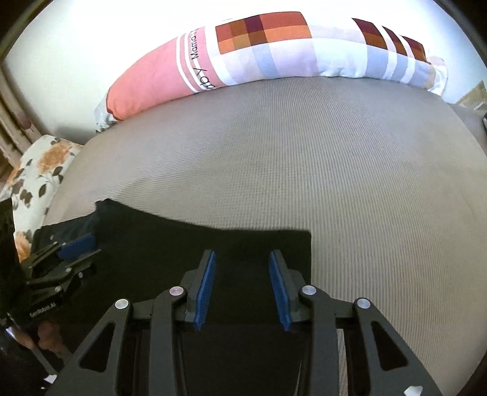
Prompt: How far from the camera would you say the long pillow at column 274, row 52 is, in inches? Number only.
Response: 9.7

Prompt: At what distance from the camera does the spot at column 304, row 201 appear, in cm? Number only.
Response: 16.6

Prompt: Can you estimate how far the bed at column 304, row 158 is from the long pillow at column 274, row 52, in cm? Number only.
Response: 22.8

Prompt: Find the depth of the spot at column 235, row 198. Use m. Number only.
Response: 0.187

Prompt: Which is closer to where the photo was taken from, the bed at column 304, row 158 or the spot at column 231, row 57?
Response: bed at column 304, row 158

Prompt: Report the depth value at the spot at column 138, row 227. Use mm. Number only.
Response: 189

